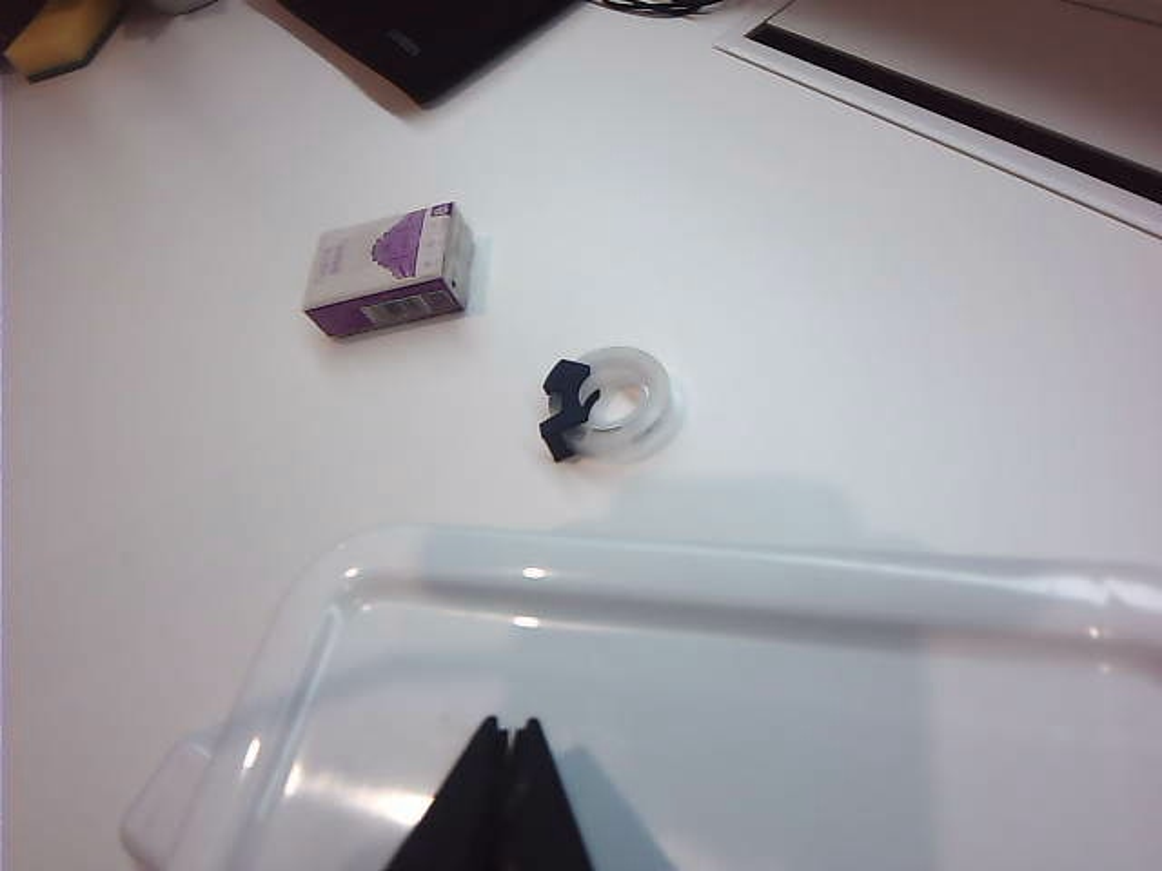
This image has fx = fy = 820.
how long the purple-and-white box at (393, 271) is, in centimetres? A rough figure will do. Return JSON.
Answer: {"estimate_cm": 8}
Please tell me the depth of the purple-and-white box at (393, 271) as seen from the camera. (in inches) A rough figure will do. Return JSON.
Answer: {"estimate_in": 15}
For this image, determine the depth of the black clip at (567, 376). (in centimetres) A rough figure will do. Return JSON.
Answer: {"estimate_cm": 33}
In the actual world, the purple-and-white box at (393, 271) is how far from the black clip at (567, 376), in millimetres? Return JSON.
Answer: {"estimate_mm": 115}
